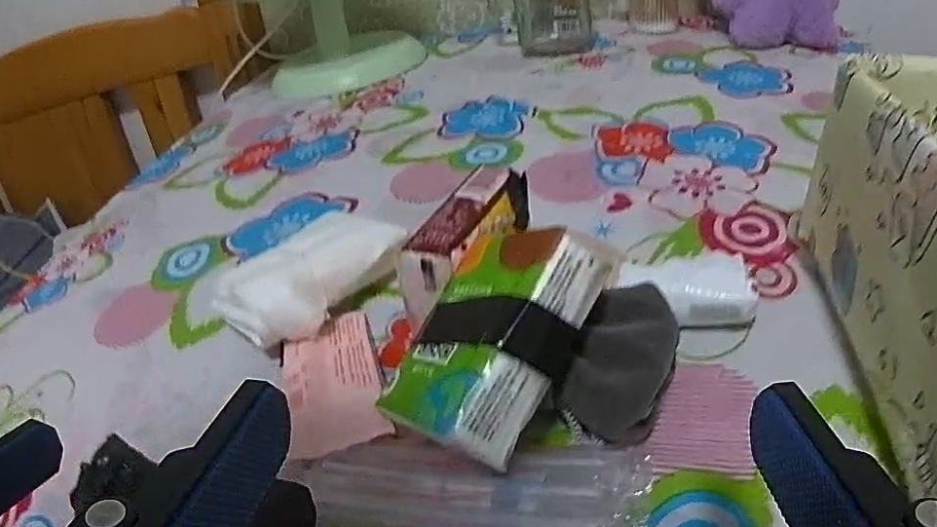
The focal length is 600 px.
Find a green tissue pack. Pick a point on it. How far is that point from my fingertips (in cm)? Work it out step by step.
Where the fingertips would meet: pixel (524, 387), depth ≈ 12.9 cm
Green tissue pack: pixel (496, 334), depth ≈ 16.8 cm
Ahead = object depth - fingertip depth = 16.8 - 12.9 = 3.9 cm
Right of the fingertips ≈ -0.8 cm
Down from the fingertips ≈ -0.5 cm
Distance = √(ahead² + right² + down²) = √(3.9² + (-0.8)² + (-0.5)²) = 4.0 cm
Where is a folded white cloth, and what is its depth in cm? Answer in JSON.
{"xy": [306, 281], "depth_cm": 24.9}
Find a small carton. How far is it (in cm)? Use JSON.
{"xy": [462, 237], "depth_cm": 22.4}
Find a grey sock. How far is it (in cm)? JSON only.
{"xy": [618, 344], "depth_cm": 18.7}
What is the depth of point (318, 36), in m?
0.60
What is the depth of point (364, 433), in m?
0.19
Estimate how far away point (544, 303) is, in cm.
17.2
